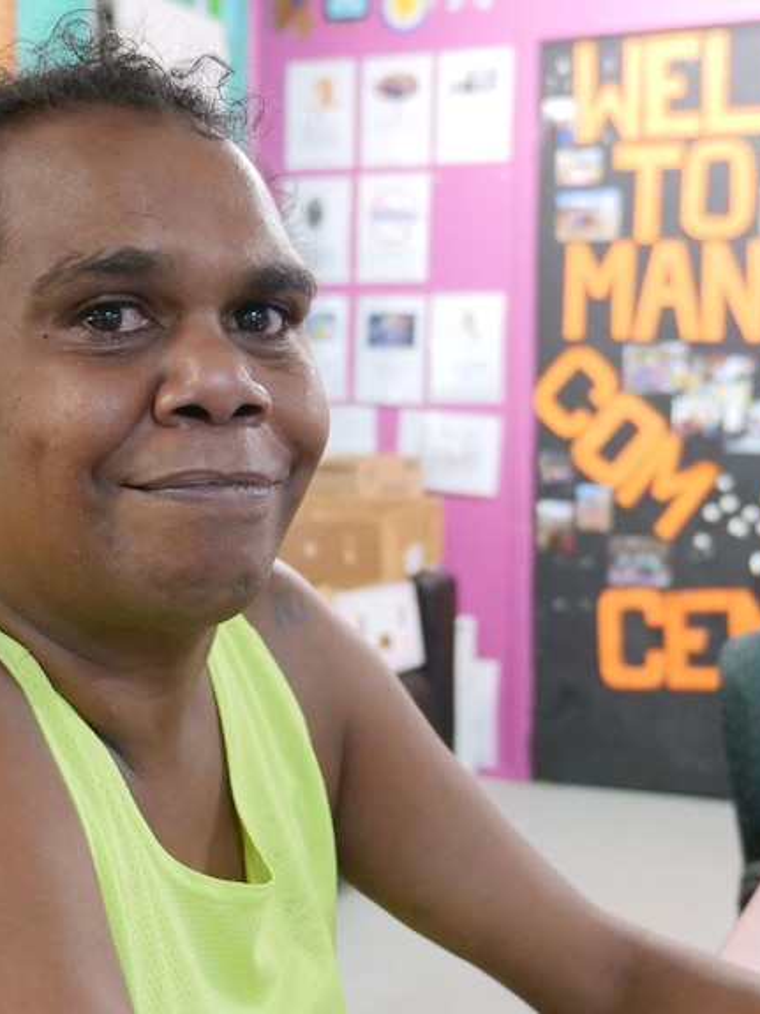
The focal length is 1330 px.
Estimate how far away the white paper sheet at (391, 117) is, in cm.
455.5
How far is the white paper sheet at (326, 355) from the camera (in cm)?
470.3
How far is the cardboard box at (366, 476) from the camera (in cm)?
428.1
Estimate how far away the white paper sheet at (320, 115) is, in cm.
468.0
